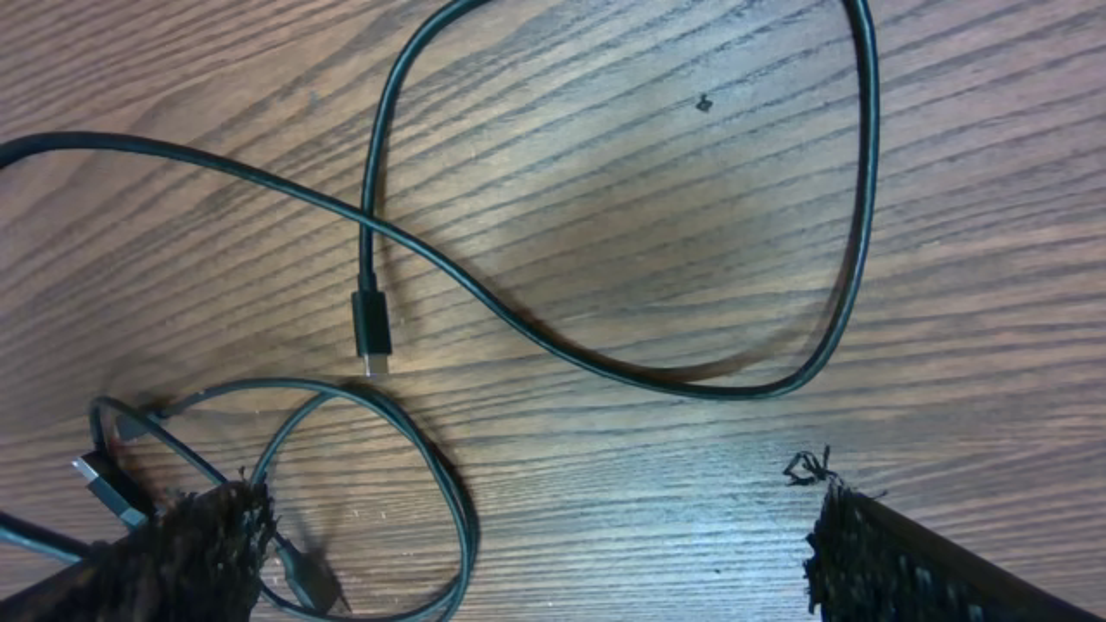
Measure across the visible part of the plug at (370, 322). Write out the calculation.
Actual size: about 3.2 cm
Edges: (367, 288), (376, 374)
Size in pixels = sqrt((376 - 367)^2 + (374 - 288)^2) = 86 px
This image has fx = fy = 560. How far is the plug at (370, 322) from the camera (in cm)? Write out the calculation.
Distance from the camera = focal length * actual size / size in pixels = 560 * 3.2 / 86 = 20.8 cm
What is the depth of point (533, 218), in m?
0.196
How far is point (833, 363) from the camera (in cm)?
18.6
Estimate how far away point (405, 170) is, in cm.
20.2
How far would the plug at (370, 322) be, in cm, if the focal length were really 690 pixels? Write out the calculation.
Distance from the camera = focal length * actual size / size in pixels = 690 * 3.2 / 86 = 25.7 cm
